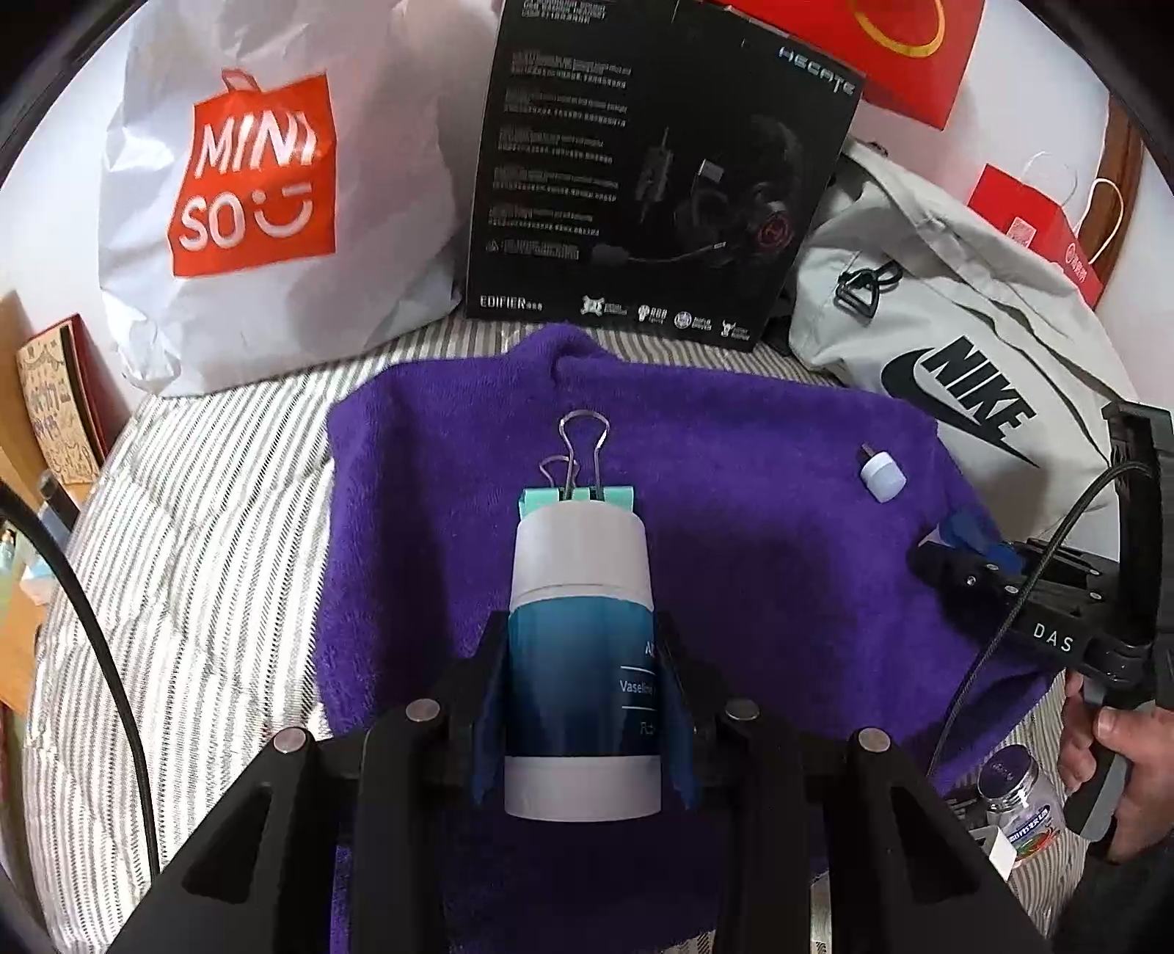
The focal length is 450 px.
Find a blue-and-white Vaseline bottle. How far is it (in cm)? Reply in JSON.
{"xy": [585, 693], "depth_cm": 8.5}
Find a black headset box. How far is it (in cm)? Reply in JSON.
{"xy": [662, 144], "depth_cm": 18.2}
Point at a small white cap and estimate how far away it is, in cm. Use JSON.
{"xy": [882, 475], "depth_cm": 21.5}
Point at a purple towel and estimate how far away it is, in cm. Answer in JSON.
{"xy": [784, 581], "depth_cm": 17.9}
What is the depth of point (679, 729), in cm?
7.7
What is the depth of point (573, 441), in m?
0.199
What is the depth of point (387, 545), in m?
0.133
